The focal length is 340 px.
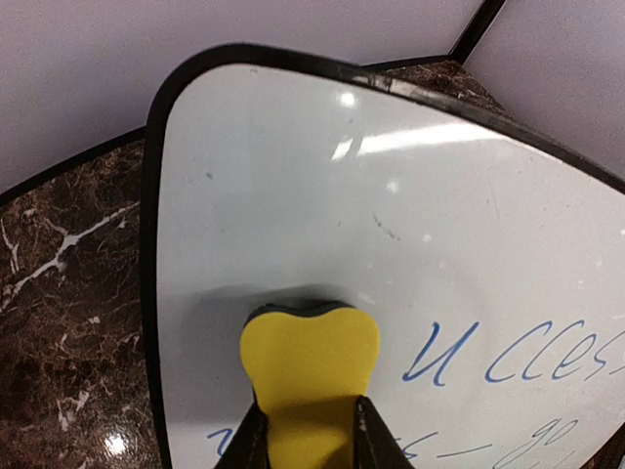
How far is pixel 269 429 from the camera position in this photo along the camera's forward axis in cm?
7.9

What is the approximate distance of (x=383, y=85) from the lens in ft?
0.254

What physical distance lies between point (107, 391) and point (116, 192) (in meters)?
0.192

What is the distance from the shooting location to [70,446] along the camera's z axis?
19.4cm

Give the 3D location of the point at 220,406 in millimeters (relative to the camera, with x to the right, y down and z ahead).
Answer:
(-34, 70, 122)

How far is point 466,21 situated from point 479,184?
69.3 centimetres

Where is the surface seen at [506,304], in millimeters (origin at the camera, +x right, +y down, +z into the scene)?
(78, 26, 112)

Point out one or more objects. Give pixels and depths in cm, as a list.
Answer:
- eraser (310, 357): 8.5 cm

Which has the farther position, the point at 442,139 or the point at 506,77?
the point at 506,77

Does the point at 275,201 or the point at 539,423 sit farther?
the point at 539,423

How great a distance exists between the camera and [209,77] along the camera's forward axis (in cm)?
7.3

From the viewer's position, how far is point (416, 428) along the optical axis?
0.451ft

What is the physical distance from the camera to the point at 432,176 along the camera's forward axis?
0.090 metres

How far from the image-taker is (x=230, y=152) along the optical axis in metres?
0.083

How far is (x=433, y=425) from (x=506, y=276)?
0.085 meters

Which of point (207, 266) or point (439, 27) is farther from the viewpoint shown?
point (439, 27)

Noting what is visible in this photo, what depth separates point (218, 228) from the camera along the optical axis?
9.2 cm

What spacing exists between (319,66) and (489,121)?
0.051m
